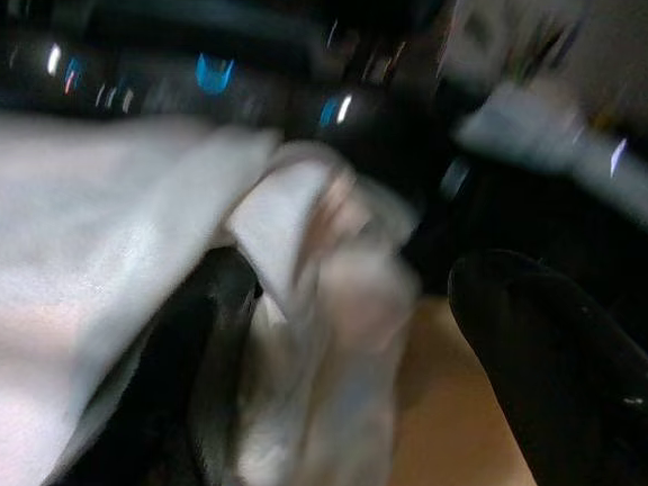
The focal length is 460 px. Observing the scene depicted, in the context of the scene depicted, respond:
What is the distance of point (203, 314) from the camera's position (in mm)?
71

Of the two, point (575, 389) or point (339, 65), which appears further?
point (339, 65)

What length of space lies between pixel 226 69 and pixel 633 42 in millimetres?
884

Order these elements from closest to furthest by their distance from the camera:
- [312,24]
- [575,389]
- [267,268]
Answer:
[575,389]
[267,268]
[312,24]

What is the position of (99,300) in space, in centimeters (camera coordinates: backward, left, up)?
(-7.7, 3.8, -1.0)

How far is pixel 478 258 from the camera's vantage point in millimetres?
93

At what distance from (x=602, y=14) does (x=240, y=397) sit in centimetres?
108.0

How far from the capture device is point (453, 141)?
12.58 inches

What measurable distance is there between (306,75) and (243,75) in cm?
6.0

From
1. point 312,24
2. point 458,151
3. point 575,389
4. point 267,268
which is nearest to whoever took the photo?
point 575,389

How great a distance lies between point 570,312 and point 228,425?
0.182 ft

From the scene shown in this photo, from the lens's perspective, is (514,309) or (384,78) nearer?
(514,309)

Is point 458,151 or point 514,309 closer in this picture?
point 514,309

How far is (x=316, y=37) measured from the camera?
40.5cm

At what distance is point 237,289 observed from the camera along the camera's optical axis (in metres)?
0.079

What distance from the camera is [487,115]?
294mm

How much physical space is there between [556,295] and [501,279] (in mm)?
12

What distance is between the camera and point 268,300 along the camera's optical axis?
84 mm

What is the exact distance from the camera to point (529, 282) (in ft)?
0.249

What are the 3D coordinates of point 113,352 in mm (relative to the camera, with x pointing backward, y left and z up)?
(-72, 34, -17)

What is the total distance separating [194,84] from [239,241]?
1.291ft

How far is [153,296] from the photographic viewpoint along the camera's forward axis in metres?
0.077

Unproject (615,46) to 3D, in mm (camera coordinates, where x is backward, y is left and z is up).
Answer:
(-905, -584, 393)
